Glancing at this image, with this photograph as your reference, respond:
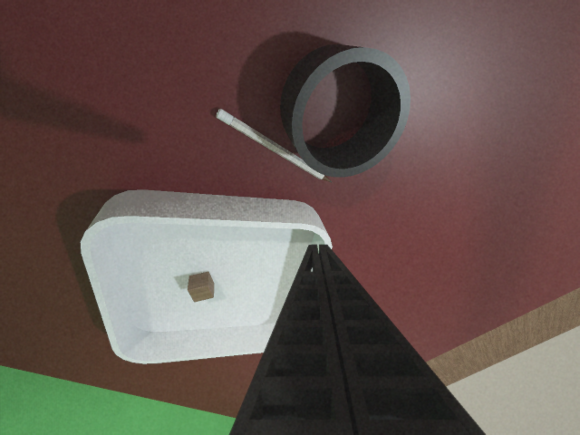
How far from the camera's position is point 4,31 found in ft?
0.524

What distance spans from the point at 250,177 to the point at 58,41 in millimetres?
159

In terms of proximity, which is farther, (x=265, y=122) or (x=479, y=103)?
(x=479, y=103)

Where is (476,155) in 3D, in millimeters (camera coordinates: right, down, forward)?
(213, -71, 293)

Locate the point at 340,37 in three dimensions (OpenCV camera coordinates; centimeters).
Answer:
(3.9, -13.9, 19.9)

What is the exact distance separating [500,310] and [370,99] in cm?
58.4

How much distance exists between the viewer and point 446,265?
1.346 ft

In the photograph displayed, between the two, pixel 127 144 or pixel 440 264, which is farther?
pixel 440 264

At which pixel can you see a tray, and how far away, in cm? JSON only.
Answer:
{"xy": [167, 257], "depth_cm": 28.4}

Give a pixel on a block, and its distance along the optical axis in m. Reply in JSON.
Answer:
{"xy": [200, 286], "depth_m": 0.289}

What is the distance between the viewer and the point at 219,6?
174 millimetres

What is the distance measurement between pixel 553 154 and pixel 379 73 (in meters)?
0.288

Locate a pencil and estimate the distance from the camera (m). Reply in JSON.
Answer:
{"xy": [267, 142], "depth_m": 0.227}

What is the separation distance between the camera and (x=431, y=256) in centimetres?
38.8

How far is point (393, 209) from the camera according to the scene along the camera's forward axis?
1.036 ft

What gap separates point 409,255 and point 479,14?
0.276m

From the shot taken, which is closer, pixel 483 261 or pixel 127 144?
pixel 127 144

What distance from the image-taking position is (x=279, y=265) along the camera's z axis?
0.328 metres

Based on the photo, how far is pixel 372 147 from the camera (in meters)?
0.219

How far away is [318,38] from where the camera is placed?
0.643 ft
